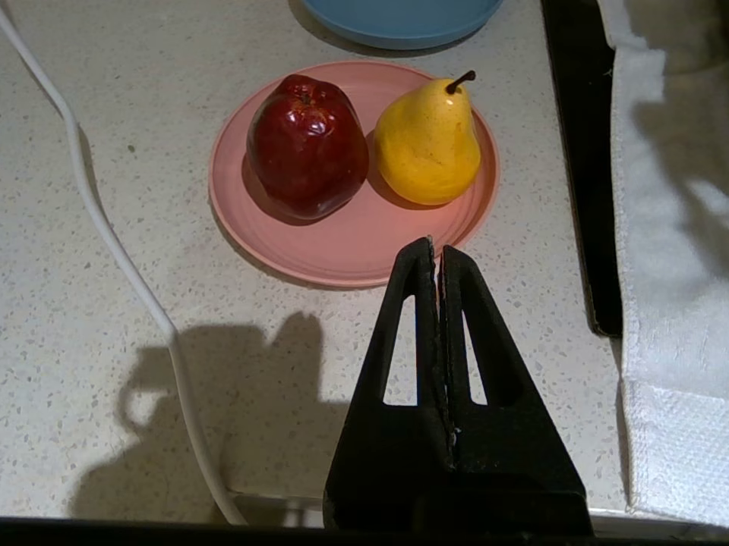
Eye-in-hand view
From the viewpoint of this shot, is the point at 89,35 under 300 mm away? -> no
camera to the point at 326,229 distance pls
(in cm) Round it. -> 33 cm
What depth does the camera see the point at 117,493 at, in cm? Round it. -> 26 cm
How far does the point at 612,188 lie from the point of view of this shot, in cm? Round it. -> 35 cm
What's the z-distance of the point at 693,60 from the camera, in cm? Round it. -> 41 cm
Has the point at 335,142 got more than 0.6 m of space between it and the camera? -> no
